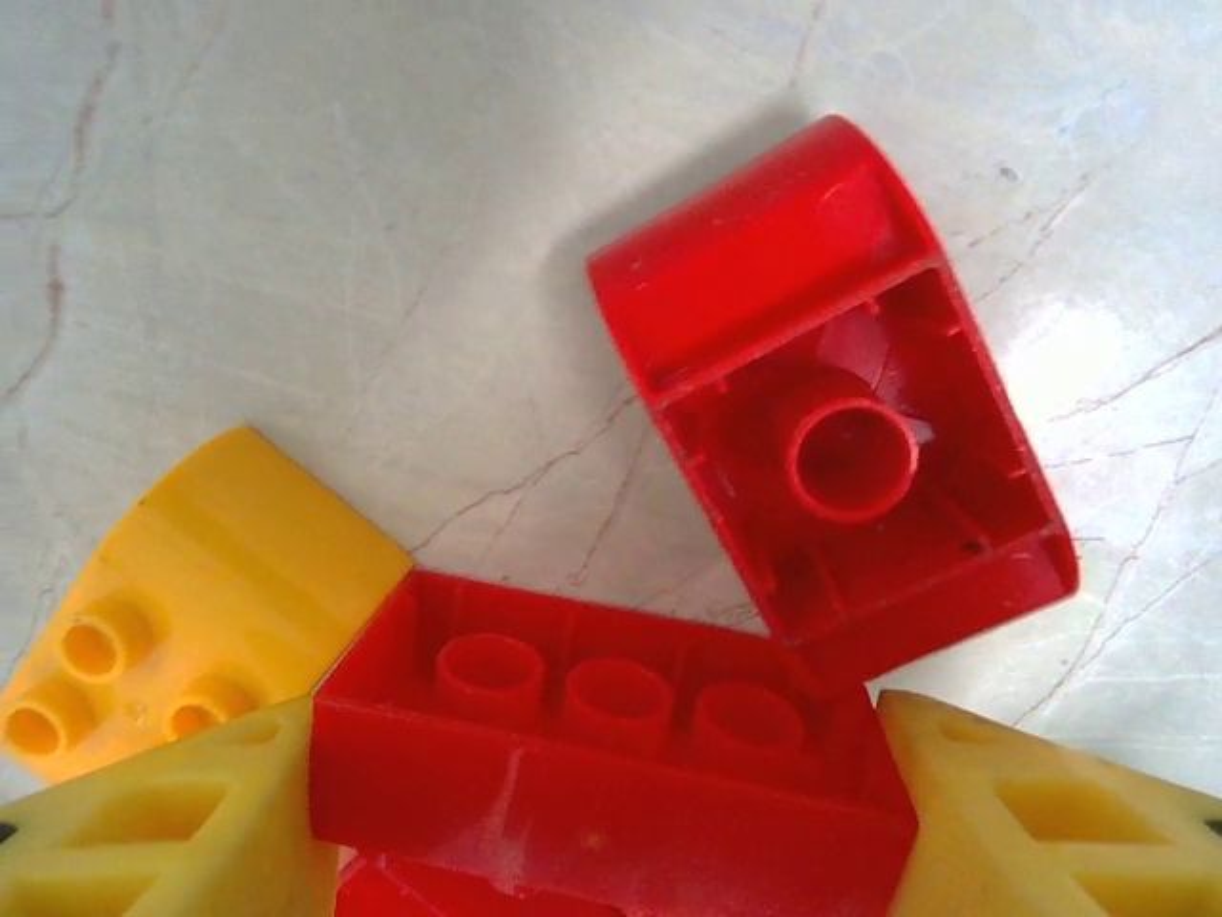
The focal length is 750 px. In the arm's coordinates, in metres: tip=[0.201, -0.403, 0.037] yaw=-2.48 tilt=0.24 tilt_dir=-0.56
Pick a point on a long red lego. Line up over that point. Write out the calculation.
Long red lego: at (611, 747)
Going straight down, the gripper lands at: (606, 744)
Gap right in the picture ~ 0.002 m
Gap up in the picture ~ 0.010 m
Picture right, in the arm's axes = (cos(yaw), sin(yaw)) = (cos(-2.48), sin(-2.48)) = (-0.789, -0.614)
Picture up, in the arm's axes = (-sin(yaw), cos(yaw)) = (0.614, -0.789)
Move = gap right * picture right + gap up * picture up = 0.002 * (-0.789, -0.614) + 0.010 * (0.614, -0.789) = (0.005, -0.009) m
New position = tip + move = (0.201, -0.403) + (0.005, -0.009) = (0.206, -0.412) m
Distance to move = sqrt(0.005**2 + (-0.009)**2) = 0.010 m
Lined up before moving (within 0.02 m)? 0.010 < 0.02, so yes
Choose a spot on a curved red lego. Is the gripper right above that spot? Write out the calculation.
Curved red lego: at (841, 402)
Going straight down, the gripper lands at: (606, 744)
Gap right in the picture ~ 0.024 m
Gap up in the picture ~ 0.044 m
Picture right, in the arm's axes = (cos(yaw), sin(yaw)) = (cos(-2.48), sin(-2.48)) = (-0.789, -0.614)
Picture up, in the arm's axes = (-sin(yaw), cos(yaw)) = (0.614, -0.789)
Move = gap right * picture right + gap up * picture up = 0.024 * (-0.789, -0.614) + 0.044 * (0.614, -0.789) = (0.008, -0.049) m
New position = tip + move = (0.201, -0.403) + (0.008, -0.049) = (0.209, -0.452) m
Distance to move = sqrt(0.008**2 + (-0.049)**2) = 0.050 m
Lined up (within 0.02 m)? 0.050 >= 0.02, so no
